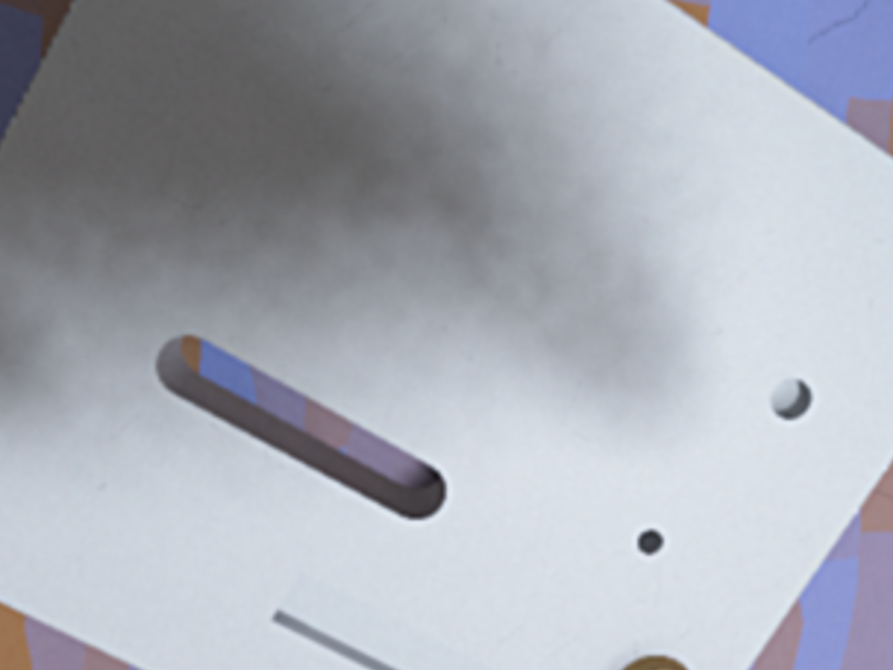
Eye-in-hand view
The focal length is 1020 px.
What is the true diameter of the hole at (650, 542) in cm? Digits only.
0.6
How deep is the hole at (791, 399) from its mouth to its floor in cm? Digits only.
0.8
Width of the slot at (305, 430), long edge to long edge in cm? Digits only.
1.3
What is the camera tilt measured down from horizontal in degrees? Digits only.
80
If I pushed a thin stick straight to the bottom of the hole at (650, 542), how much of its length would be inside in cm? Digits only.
1.1
